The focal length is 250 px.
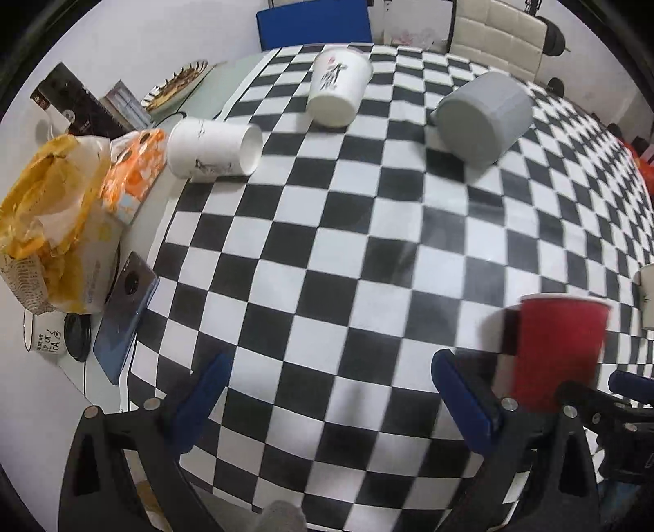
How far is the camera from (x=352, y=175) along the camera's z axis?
226 mm

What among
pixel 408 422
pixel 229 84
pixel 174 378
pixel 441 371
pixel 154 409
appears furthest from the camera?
pixel 229 84

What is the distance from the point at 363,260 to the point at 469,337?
10.9cm

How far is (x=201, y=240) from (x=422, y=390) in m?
0.244

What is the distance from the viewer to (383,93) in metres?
0.256

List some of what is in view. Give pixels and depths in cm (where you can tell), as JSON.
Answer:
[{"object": "phone", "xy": [124, 315], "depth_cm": 21.6}, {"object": "blue chair", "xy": [314, 20]}, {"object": "white chair", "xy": [495, 29]}, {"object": "mug", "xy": [41, 339]}, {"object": "yellow bag", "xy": [44, 213]}, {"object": "white printed cup", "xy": [339, 90], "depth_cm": 19.7}]

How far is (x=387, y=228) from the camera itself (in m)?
0.208

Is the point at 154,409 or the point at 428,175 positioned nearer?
the point at 154,409

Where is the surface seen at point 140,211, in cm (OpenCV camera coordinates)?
(-25.5, -9.0, 26.2)

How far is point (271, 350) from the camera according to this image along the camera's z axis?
7.64 inches

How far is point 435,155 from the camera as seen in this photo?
0.221m

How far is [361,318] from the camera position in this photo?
0.192 metres

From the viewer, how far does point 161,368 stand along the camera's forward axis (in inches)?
7.94

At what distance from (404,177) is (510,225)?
0.116 m

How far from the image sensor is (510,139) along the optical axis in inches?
6.36

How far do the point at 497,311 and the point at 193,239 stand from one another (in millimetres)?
296

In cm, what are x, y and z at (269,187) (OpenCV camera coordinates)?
(-5.9, -9.0, 23.5)

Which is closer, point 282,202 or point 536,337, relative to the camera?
point 536,337
